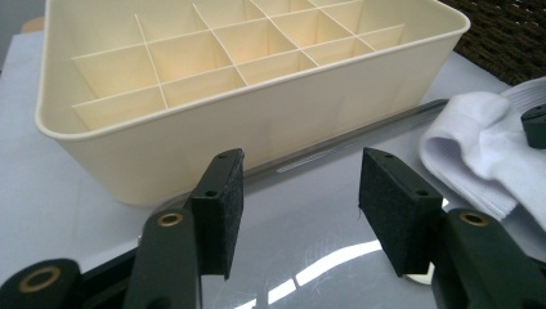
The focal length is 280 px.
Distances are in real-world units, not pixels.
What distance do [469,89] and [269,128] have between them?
0.228 metres

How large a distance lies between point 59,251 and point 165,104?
111mm

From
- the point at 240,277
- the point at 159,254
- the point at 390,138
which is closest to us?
the point at 159,254

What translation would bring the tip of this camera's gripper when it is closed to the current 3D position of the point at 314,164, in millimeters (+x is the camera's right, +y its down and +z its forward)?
(22, 0, 103)

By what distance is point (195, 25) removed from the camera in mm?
299

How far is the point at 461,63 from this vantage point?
31.0cm

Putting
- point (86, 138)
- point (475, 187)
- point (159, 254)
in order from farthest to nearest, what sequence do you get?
point (475, 187) → point (86, 138) → point (159, 254)

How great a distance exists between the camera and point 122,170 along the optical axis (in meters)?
0.157

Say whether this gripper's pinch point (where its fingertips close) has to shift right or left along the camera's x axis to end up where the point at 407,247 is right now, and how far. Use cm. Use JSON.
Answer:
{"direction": "right", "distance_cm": 2.6}

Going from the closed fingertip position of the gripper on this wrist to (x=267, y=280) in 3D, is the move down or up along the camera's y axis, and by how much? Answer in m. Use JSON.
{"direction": "down", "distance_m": 0.065}

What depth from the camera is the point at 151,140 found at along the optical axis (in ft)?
0.488

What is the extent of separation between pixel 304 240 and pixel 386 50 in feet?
0.435

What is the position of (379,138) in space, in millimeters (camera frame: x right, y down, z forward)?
(89, -14, 235)

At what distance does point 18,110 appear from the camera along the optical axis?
0.833 feet

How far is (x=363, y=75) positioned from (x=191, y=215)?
15.7 centimetres

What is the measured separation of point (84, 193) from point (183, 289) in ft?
0.624

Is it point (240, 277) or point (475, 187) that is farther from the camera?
point (475, 187)

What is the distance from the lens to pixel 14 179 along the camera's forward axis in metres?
0.205

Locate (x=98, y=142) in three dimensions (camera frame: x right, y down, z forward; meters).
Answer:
(-0.085, -0.006, 0.135)

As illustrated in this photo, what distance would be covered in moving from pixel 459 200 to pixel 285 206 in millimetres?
124

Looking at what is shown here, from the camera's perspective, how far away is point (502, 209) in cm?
17.7

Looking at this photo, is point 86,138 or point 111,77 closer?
point 86,138

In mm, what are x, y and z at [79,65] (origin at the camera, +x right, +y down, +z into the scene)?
(-155, -72, 222)

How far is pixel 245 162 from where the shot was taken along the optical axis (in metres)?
0.201

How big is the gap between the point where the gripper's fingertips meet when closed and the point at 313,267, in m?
0.081

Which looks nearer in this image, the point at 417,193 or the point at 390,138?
the point at 417,193

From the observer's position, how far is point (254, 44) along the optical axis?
27.6 cm
